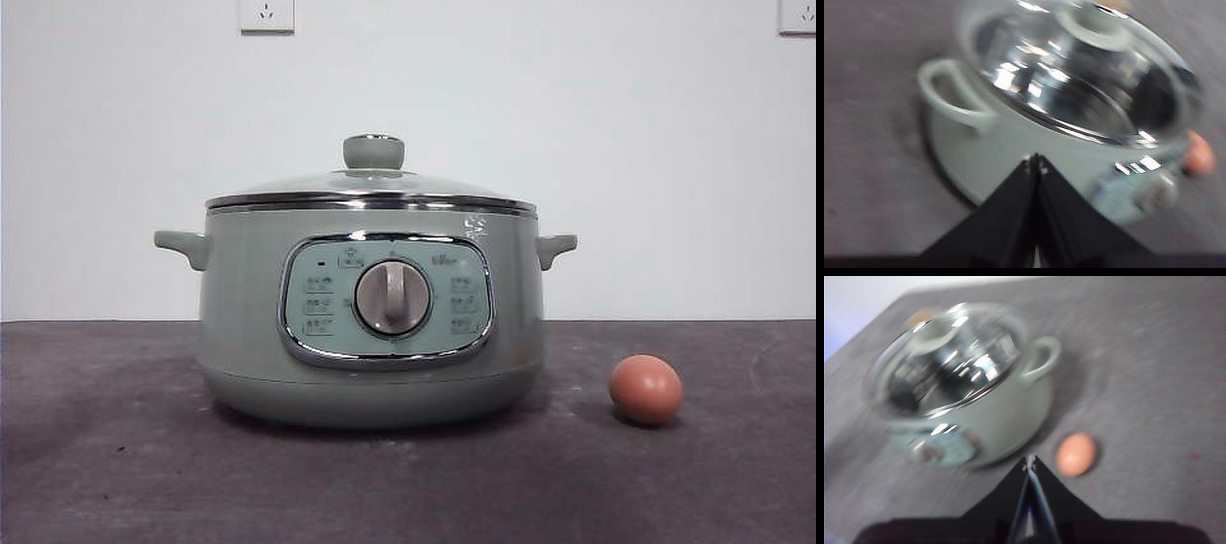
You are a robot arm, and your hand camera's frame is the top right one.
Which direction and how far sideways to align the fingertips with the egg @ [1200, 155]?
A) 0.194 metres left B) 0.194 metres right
B
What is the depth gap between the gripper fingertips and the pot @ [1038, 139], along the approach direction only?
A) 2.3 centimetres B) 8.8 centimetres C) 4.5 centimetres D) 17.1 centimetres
D
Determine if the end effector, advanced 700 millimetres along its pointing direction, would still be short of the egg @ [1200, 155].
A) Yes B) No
B
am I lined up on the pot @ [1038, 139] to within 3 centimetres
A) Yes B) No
B
